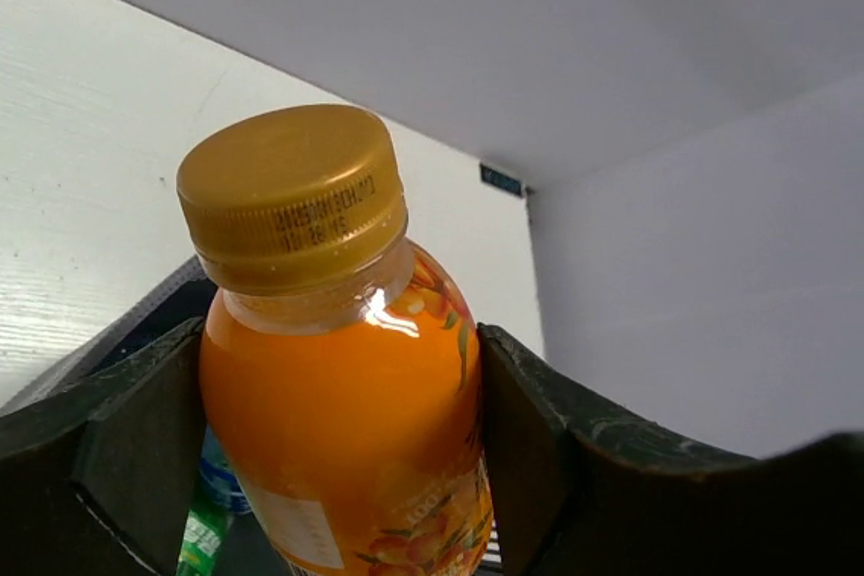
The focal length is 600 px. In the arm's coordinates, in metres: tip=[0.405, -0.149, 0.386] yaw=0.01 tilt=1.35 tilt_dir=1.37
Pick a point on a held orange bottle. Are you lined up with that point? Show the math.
Held orange bottle: at (348, 461)
Where the gripper would land if it went straight down: (345, 335)
Gap right in the picture ≈ -0.017 m
Gap up in the picture ≈ -0.033 m
Picture right, in the arm's axes = (cos(yaw), sin(yaw)) = (cos(0.01), sin(0.01)) = (1.000, 0.010)
Picture up, in the arm's axes = (-sin(yaw), cos(yaw)) = (-0.010, 1.000)
Move = gap right × picture right + gap up × picture up = -0.017 × (1.000, 0.010) + (-0.033) × (-0.010, 1.000) = (-0.017, -0.033) m
New position = tip + move = (0.405, -0.149) + (-0.017, -0.033) = (0.388, -0.182) m
Distance to move = √((-0.017)² + (-0.033)²) = 0.037 m
Lined up (within 0.02 m)? 0.037 ≥ 0.02, so no
